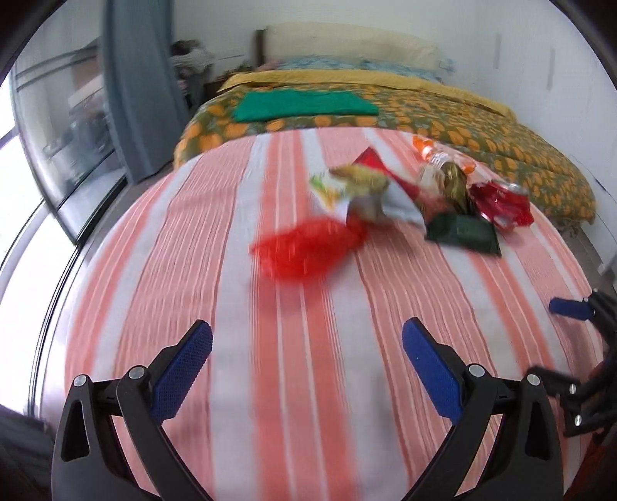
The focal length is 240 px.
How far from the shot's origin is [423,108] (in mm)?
603

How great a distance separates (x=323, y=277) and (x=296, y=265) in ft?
0.133

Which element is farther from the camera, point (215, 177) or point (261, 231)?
point (215, 177)

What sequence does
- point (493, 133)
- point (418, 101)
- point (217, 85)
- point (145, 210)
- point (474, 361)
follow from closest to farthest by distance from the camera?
point (474, 361) → point (145, 210) → point (493, 133) → point (418, 101) → point (217, 85)

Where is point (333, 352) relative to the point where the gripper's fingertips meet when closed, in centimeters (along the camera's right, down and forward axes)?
(1.7, 2.4, 1.0)

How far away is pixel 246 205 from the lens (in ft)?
0.787

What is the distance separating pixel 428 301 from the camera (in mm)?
160

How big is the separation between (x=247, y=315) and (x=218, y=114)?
490mm

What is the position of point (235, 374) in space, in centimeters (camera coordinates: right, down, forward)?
(-4.4, 7.2, 12.9)

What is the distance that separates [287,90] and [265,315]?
74.0 cm

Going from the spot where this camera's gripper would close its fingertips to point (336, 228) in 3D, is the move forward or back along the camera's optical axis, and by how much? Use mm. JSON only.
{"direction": "forward", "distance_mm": 23}

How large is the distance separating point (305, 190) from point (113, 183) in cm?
183.8

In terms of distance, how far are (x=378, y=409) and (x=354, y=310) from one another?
2.75 inches

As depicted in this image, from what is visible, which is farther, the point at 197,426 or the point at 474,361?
the point at 474,361

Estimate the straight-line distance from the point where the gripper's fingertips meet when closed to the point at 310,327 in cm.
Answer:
2.4

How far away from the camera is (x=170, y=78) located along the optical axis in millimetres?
1132

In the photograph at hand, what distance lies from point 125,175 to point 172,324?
1844mm

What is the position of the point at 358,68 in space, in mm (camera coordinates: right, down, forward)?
(424, -1576, 1463)

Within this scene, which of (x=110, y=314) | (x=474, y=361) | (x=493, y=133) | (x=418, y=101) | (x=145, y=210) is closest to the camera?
(x=474, y=361)

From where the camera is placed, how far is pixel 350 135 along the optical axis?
0.371m

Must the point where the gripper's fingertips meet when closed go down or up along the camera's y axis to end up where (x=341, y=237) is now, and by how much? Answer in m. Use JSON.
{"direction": "up", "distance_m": 0.048}

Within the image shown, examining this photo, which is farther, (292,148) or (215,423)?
(292,148)

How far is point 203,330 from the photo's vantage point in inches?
3.89

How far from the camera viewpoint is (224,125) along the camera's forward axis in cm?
42.5

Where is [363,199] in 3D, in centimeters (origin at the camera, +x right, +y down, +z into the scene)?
(4.2, -4.4, 17.2)

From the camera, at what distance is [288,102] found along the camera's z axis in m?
0.513

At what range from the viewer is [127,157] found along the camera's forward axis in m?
1.122
